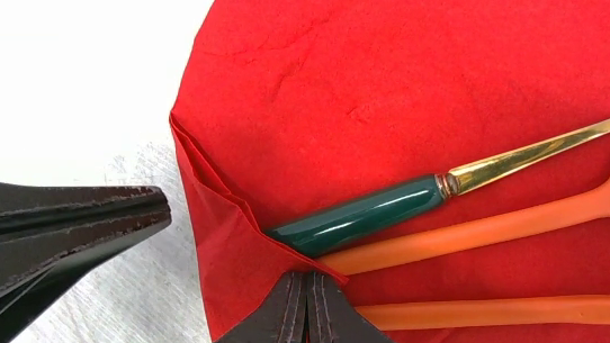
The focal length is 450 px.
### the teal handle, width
1.1 cm.

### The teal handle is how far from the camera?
14.4 cm.

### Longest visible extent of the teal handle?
5.2 cm.

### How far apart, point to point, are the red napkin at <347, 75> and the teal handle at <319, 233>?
5.0 cm.

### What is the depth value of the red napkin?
13.8 cm.

